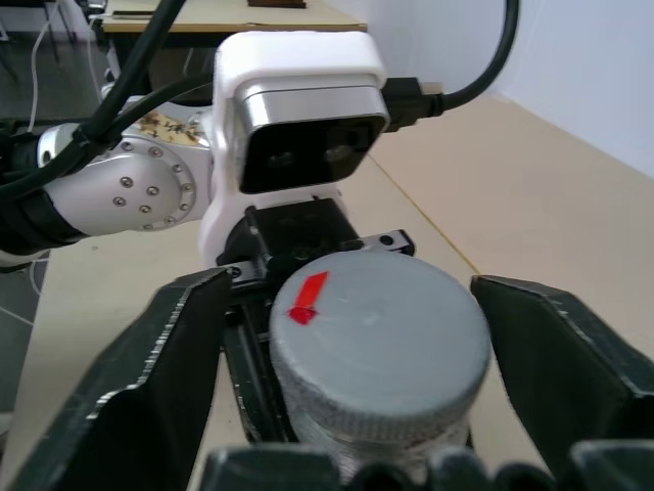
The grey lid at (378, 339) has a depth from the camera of 0.084 metres.
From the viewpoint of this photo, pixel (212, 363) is 0.084 metres away.
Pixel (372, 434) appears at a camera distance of 0.072 metres.
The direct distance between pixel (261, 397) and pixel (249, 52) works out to 0.097 metres.
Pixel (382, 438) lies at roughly 0.073 metres from the camera.
